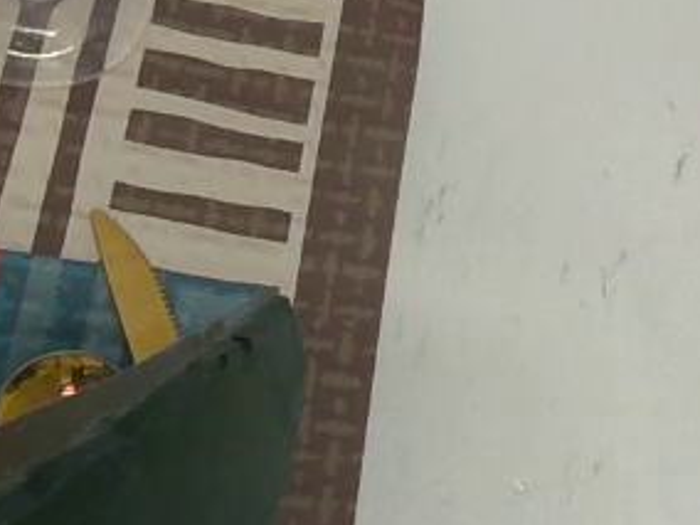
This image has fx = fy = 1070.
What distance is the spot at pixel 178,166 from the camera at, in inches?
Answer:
about 14.3 inches
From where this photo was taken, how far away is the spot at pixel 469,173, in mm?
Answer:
about 386 millimeters
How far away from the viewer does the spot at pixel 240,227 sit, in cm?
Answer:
about 36.3 centimeters
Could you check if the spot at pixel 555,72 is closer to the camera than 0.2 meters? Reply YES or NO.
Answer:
NO
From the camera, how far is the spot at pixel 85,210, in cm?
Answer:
about 35.3 centimeters
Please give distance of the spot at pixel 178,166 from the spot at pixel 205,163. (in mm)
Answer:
about 8 millimeters
